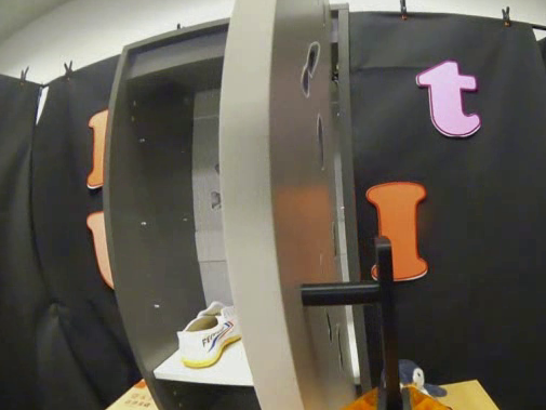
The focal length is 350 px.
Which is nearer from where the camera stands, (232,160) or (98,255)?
(232,160)

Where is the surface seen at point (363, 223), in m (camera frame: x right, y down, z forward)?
(0.230, 0.053, 0.881)

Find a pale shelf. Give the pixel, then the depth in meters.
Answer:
[218, 369], 0.508 meters

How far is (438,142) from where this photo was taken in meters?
0.851

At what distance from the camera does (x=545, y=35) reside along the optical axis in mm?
796

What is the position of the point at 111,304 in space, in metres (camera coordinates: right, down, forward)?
(-0.564, 0.341, 1.060)

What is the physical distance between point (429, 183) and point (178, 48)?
0.698 m

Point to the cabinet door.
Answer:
(278, 166)

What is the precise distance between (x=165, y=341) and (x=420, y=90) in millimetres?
916

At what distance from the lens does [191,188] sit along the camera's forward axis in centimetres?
79.8

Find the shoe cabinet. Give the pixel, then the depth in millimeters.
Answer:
(149, 220), 616 millimeters

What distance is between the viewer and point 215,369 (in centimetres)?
51.1

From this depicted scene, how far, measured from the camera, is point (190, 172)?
79.4 cm

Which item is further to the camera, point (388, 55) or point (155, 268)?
point (388, 55)

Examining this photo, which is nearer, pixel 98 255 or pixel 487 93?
pixel 487 93

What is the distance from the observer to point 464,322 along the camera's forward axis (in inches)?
31.49

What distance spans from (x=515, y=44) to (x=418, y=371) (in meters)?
1.100

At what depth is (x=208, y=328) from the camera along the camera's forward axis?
23.66 inches

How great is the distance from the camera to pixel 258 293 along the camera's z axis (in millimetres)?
103

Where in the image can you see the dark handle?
(346,293)

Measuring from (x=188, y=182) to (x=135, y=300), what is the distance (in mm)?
337
